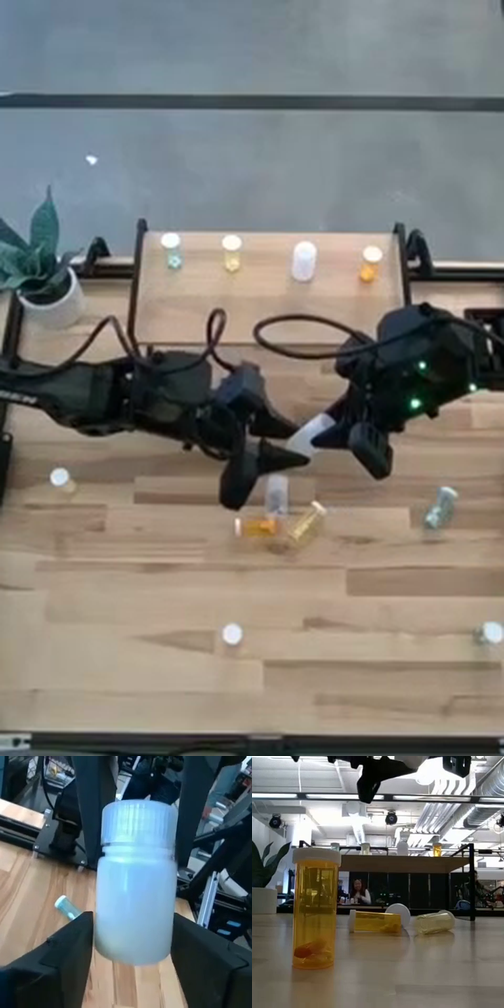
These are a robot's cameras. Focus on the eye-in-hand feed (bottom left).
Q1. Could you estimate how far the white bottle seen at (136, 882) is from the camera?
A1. I'd estimate 8.7 centimeters.

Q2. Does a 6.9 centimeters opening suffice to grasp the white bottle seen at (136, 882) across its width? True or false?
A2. True.

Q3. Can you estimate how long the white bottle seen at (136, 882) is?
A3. 6.5 centimeters, roughly.

